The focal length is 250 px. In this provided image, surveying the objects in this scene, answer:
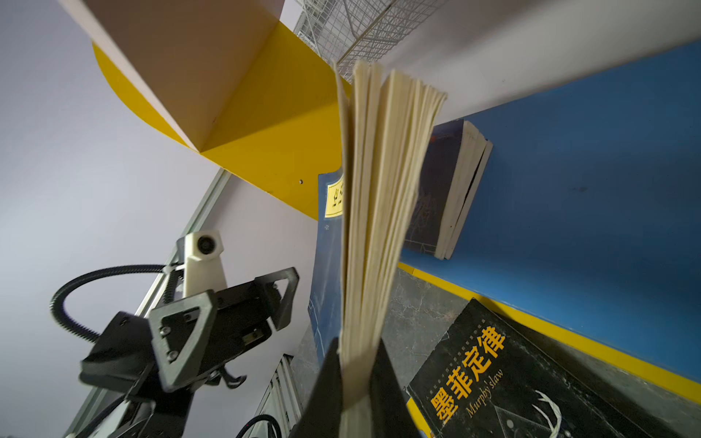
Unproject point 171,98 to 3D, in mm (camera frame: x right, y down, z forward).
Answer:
(-108, -63, 145)

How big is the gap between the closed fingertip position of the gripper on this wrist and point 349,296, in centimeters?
3.2

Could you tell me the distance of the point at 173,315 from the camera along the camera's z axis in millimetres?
220

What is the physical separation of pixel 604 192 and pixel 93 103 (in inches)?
32.80

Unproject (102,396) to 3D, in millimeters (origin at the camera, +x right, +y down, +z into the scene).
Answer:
(-562, 387, 548)

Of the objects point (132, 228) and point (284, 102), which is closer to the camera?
point (284, 102)

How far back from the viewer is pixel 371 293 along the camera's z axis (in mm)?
76

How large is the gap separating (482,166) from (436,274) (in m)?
0.118

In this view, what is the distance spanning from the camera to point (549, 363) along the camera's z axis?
0.805 feet

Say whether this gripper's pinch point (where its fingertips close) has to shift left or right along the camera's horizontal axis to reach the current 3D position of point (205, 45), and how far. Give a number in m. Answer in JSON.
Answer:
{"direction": "left", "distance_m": 0.091}

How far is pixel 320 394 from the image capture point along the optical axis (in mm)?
68

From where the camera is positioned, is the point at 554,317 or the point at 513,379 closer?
the point at 554,317

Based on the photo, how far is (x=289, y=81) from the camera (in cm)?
34.5

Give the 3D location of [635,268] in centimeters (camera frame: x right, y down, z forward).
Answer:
(16.3, 3.1, 14.2)

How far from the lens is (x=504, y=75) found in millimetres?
445

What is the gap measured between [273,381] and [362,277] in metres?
0.842

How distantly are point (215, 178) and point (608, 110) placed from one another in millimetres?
691

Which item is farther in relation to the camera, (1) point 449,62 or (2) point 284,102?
(1) point 449,62

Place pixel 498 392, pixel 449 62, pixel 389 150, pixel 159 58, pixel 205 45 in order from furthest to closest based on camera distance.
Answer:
pixel 449 62 → pixel 498 392 → pixel 205 45 → pixel 159 58 → pixel 389 150

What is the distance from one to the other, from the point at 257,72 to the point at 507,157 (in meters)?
0.317

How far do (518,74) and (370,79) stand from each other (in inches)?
19.52

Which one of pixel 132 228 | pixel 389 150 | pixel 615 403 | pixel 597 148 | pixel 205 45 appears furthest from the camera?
pixel 132 228

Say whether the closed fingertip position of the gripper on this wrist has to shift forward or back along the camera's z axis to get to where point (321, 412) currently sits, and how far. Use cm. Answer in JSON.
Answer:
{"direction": "back", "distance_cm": 3.2}

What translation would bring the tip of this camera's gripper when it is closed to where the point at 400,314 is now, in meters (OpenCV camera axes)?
(0.087, 0.130, 0.363)

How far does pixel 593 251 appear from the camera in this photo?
6.32 inches

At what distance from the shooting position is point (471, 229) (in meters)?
0.243

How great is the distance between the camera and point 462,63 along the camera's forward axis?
468mm
